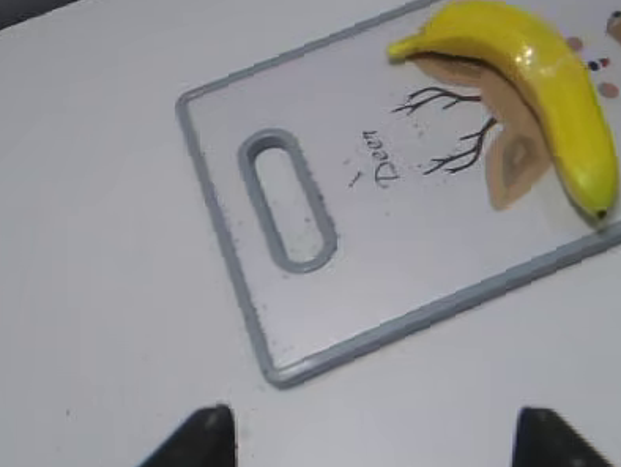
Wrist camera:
The camera is separated from the point at [243, 369] by 0.44 meters.
From where the picture was taken, the banana seen at [544, 70] is about 0.45 meters away.
From where the picture was taken, the point at [423, 366] is about 0.42 meters away.
distance from the banana seen at [544, 70] to the point at [243, 369] is roughly 0.25 meters
The point at [104, 166] appears at a camera distance of 0.54 meters.
The distance separating the point at [385, 73] and the point at [311, 226] is roughly 0.12 meters.
